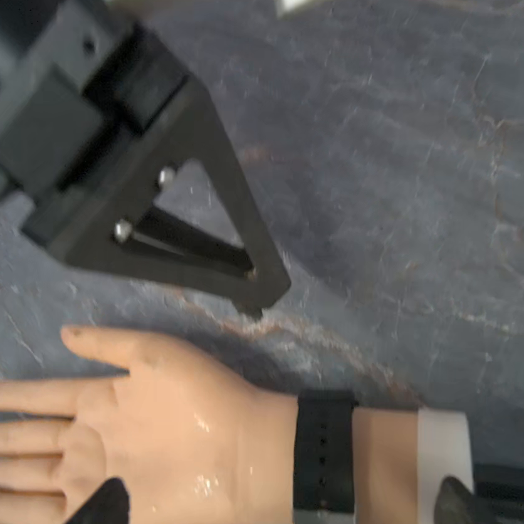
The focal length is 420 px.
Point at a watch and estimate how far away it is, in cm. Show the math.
Pixel: (326, 515)
Opposite edges: (293, 475), (353, 474)
Size in pixels = √((353 − 293)² + (475 − 474)²) = 60 px
Real size ≈ 2.1 cm
Depth = focal length × real size / size in pixels = 420 × 2.1 / 60 = 14.7 cm
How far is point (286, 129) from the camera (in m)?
0.29
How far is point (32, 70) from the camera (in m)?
0.10
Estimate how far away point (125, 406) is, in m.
0.20
